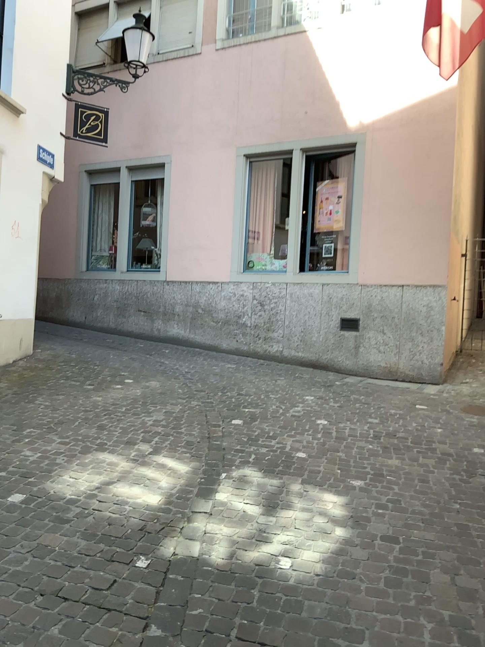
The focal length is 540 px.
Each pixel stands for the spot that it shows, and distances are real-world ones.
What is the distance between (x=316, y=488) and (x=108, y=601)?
5.18 feet

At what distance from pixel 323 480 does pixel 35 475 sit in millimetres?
1822

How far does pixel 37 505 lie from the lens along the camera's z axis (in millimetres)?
2926

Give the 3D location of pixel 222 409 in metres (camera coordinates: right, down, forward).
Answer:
(-0.20, 0.82, 4.98)

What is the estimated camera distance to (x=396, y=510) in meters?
3.09

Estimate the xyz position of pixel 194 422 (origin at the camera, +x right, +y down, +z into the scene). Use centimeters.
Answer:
(-42, 86, 458)

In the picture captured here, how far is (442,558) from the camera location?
8.43 feet

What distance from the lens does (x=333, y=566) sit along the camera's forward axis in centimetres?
247

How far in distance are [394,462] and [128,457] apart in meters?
1.88

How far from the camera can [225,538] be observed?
2689 millimetres

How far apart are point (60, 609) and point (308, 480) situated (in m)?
1.81

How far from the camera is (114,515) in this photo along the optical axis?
9.39ft

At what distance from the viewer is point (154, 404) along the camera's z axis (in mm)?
4984

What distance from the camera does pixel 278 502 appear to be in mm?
3127

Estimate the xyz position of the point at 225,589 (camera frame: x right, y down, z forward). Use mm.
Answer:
(-79, 1133, 2270)

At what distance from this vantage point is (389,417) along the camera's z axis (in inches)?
196
